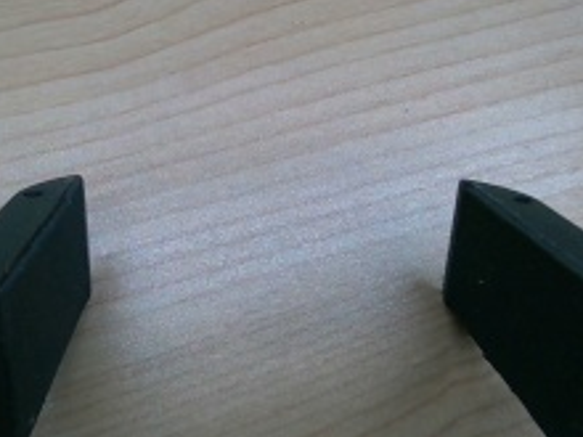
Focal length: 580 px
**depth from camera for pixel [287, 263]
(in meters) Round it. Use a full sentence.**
The depth of pixel [287, 263] is 0.11 meters.

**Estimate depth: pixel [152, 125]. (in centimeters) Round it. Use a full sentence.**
The distance between the lens and pixel [152, 125] is 12 centimeters.

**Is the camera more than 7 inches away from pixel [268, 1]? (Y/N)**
N

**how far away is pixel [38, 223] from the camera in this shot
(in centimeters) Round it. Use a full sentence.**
The distance from the camera to pixel [38, 223] is 7 centimeters.

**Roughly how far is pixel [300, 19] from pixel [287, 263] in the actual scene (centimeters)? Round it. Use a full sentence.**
Taking depth into account, pixel [300, 19] and pixel [287, 263] are 7 centimeters apart.

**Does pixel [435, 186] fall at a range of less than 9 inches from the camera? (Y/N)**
Y

